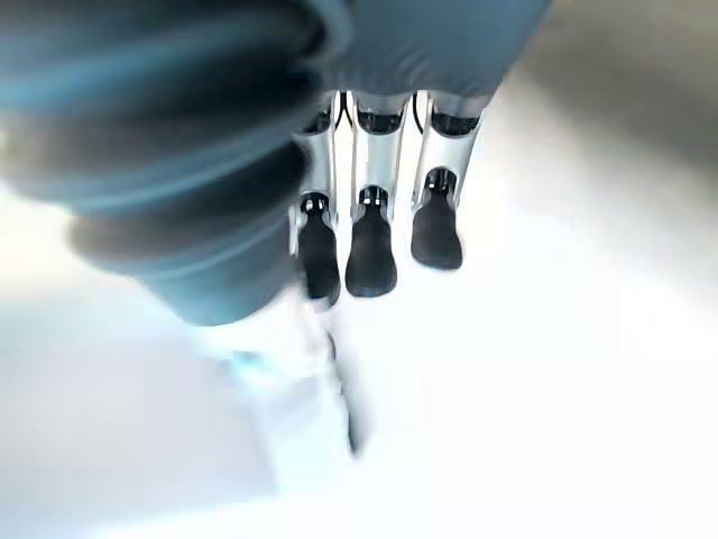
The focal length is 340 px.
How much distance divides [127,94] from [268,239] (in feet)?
0.203

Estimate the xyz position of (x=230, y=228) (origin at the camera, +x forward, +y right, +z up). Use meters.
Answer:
(0.073, -0.026, 0.012)

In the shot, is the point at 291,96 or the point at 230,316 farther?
the point at 230,316

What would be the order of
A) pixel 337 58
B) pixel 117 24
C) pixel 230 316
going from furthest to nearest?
pixel 230 316
pixel 337 58
pixel 117 24

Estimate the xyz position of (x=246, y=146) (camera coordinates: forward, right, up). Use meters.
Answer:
(0.060, -0.018, 0.024)

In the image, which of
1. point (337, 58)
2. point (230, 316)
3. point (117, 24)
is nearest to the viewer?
point (117, 24)

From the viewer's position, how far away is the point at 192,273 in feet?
0.351

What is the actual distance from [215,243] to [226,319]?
0.222 ft

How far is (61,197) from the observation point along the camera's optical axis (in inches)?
2.23

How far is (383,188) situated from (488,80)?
0.297 feet

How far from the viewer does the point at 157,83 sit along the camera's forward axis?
0.162 feet

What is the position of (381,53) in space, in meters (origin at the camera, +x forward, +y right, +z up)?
(0.065, 0.006, 0.044)

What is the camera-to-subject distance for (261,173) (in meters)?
0.070

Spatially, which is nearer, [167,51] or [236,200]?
[167,51]

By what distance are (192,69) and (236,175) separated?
21 mm

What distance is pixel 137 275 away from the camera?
7.9 cm

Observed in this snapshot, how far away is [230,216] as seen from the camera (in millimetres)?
71

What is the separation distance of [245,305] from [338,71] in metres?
0.092

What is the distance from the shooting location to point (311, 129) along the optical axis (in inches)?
5.45

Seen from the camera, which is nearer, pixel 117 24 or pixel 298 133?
pixel 117 24

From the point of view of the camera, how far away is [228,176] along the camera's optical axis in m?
0.067

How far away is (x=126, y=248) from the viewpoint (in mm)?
71
